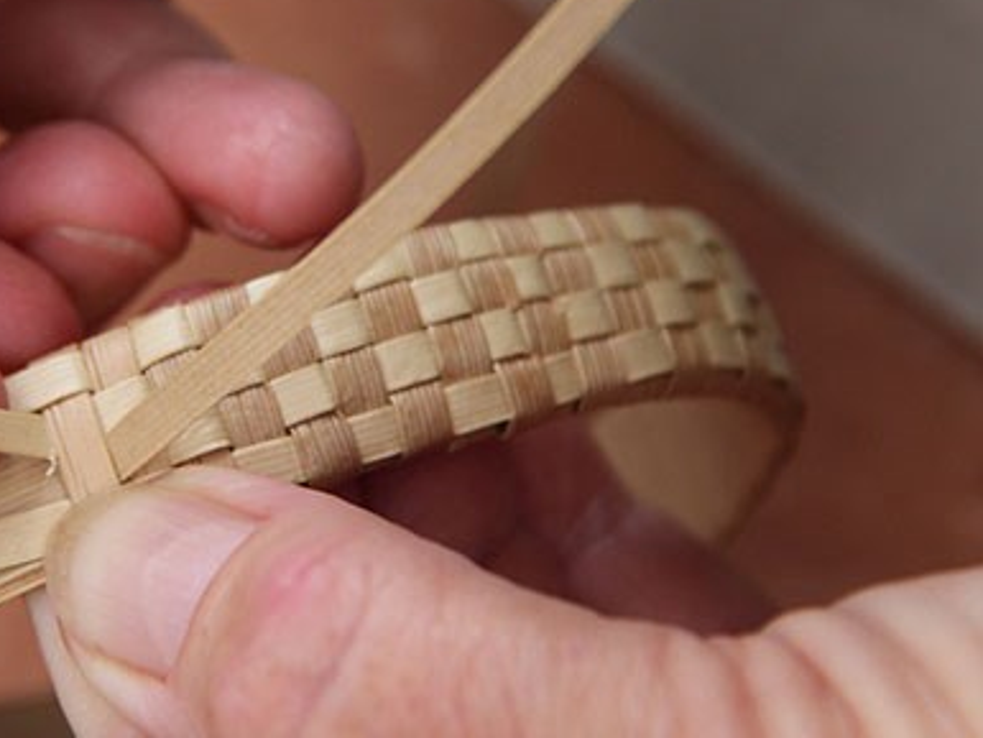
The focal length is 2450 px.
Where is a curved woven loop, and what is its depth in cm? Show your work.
Pixel: (437, 346)
Opposite edges: (16, 407), (751, 292)
Apparent size = √((751 - 16)² + (407 - 292)²) = 744 px
True size ≈ 6.0 cm
Depth = focal length · true size / apparent size = 2450 · 6.0 / 744 = 19.8 cm
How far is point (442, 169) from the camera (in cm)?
17.1
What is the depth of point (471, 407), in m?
0.20
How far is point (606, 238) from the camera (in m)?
0.21
